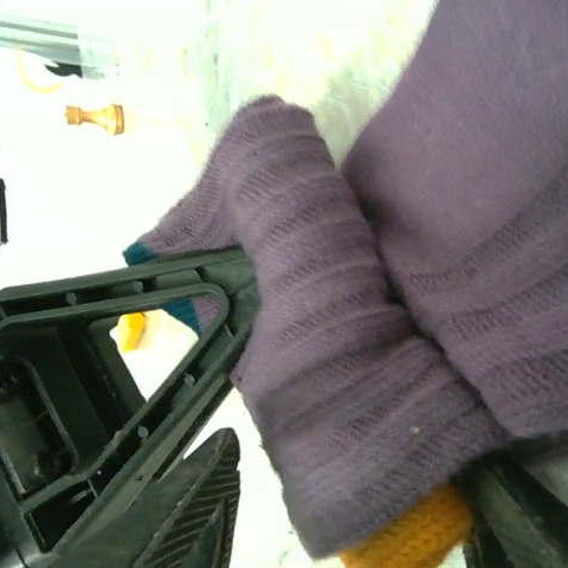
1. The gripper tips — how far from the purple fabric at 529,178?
6.3 cm
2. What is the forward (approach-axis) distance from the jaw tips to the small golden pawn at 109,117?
37.0 cm
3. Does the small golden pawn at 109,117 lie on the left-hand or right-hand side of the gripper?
left
